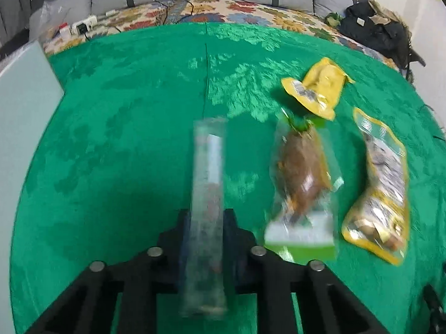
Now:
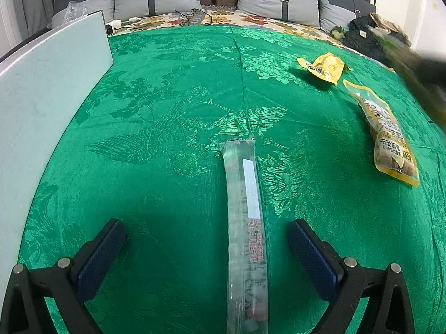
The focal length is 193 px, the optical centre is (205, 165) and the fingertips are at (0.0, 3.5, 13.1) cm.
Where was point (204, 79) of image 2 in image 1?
[154, 123]
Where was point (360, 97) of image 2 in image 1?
[369, 133]
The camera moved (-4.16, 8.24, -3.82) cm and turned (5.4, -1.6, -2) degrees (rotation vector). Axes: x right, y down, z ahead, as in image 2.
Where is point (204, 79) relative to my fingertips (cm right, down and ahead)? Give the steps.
Match in image 1: (154, 123)
Lens distortion: too large to triangulate
Depth by eye: about 22.2 cm
Right of the camera: about -0.1 cm
Down from the camera: about -10.7 cm
Offset = (right, down, depth) - fingertips = (-0.1, -10.7, 22.2) - (0.0, 3.5, 13.1) = (-0.1, -14.2, 9.1) cm
If I closed now, would that point be between the fingertips? no
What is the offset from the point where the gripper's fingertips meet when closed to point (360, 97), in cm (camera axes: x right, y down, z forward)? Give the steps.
Match in image 1: (369, 133)
Lens distortion: too large to triangulate
Depth by eye: about 18.4 cm
Right of the camera: about 20.9 cm
Down from the camera: about -9.2 cm
Offset = (right, down, depth) - fingertips = (20.9, -9.2, 18.4) - (0.0, 3.5, 13.1) = (20.9, -12.7, 5.3) cm
If I closed now, would that point be between the fingertips? no
